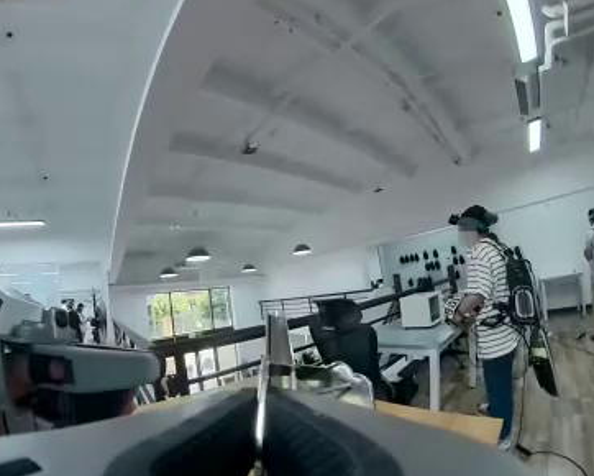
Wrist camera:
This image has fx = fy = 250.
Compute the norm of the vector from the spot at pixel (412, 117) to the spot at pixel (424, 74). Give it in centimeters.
86.4
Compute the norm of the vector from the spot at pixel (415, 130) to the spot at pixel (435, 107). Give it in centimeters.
80.2
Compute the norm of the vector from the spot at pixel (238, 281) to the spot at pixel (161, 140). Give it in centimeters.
540.1
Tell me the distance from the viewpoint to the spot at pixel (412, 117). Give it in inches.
136.9
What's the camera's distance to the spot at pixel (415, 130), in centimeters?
408.2
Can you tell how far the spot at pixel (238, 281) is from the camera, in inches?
247.5
